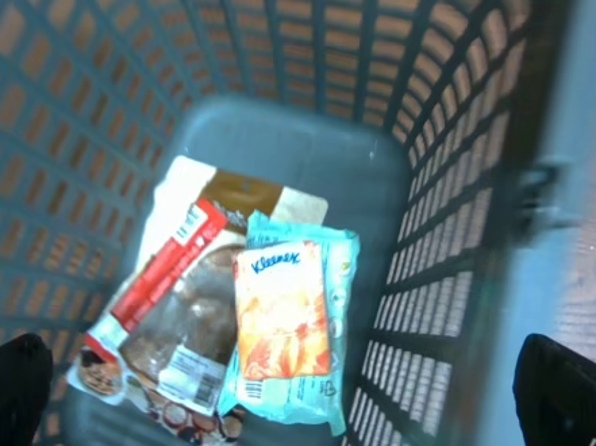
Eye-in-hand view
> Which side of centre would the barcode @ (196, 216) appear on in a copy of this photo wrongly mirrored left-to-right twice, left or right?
left
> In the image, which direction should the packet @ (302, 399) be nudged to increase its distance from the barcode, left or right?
right
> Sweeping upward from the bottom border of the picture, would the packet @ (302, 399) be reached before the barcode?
yes
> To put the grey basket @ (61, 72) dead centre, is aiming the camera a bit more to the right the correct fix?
no
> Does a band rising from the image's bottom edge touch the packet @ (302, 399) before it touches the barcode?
yes
